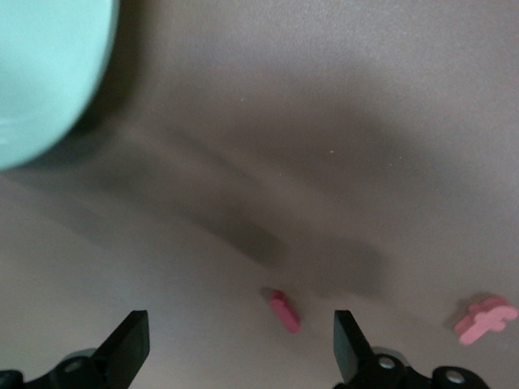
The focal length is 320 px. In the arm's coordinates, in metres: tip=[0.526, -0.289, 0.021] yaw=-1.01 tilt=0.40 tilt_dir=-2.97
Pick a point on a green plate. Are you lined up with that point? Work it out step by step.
Green plate: pixel (57, 42)
Spot straight below the gripper: (251, 281)
Offset right in the picture ≈ -0.084 m
Offset up in the picture ≈ 0.131 m
Picture right, in the arm's axes = (cos(yaw), sin(yaw)) = (cos(-1.01), sin(-1.01)) = (0.532, -0.847)
Picture up, in the arm's axes = (-sin(yaw), cos(yaw)) = (0.847, 0.532)
Move = offset right * picture right + offset up * picture up = -0.084 * (0.532, -0.847) + 0.131 * (0.847, 0.532) = (0.066, 0.141) m
Target = tip + move = (0.526, -0.289) + (0.066, 0.141) = (0.592, -0.148) m
Distance to move = sqrt(0.066^2 + 0.141^2) = 0.156 m
Lined up (within 0.02 m)? 0.156 >= 0.02, so no
